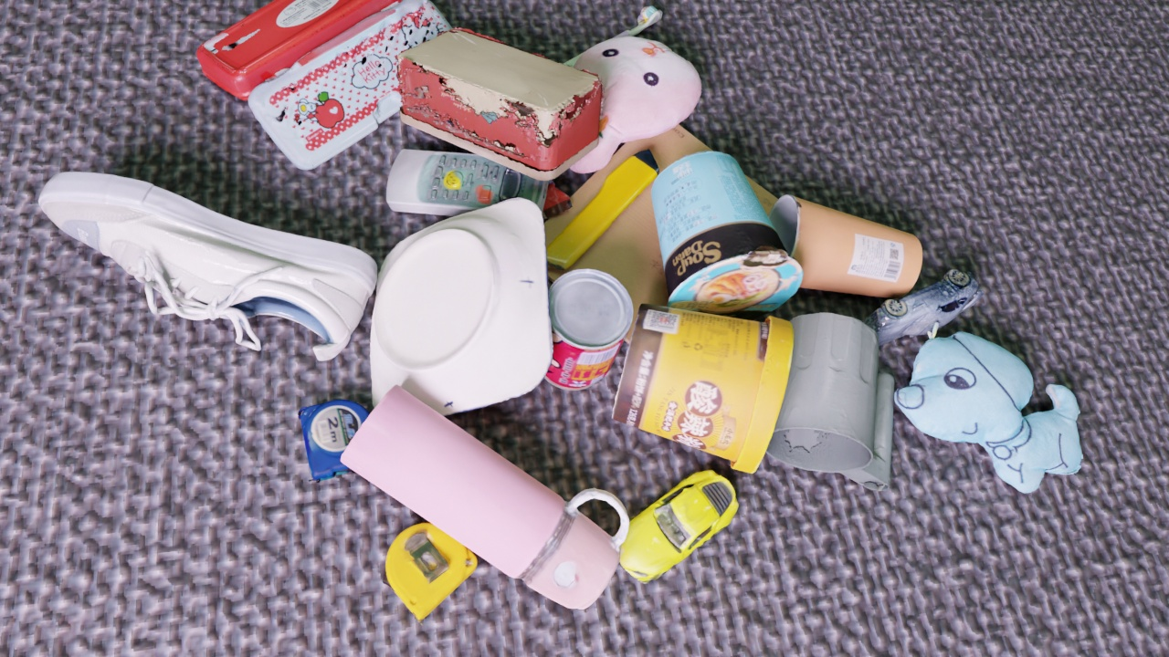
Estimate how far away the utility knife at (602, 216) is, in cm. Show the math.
Opposite edges: (652, 154), (549, 263)
True size parallel to the image plane ≈ 13.0 cm
Size in pixels = √((652 - 549)² + (263 - 154)²) = 150 px
Focal length ≈ 840 px
Depth = focal length × true size / size in pixels = 840 × 13.0 / 150 = 72.8 cm
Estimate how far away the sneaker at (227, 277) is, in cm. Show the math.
Opposite edges: (38, 201), (366, 305)
True size parallel to the image plane ≈ 25.7 cm
Size in pixels = √((366 - 38)² + (305 - 201)²) = 344 px
Depth = focal length × true size / size in pixels = 840 × 25.7 / 344 = 62.8 cm
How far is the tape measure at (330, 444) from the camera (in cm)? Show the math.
Opposite edges: (333, 400), (333, 477)
True size parallel to the image plane ≈ 5.7 cm
Size in pixels = 477 - 400 = 77 px
Depth = focal length × true size / size in pixels = 840 × 5.7 / 77 = 62.2 cm
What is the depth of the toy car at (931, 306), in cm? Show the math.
Opposite edges: (877, 334), (979, 286)
True size parallel to the image plane ≈ 9.8 cm
Size in pixels = √((979 - 877)² + (334 - 286)²) = 113 px
Depth = focal length × true size / size in pixels = 840 × 9.8 / 113 = 72.8 cm
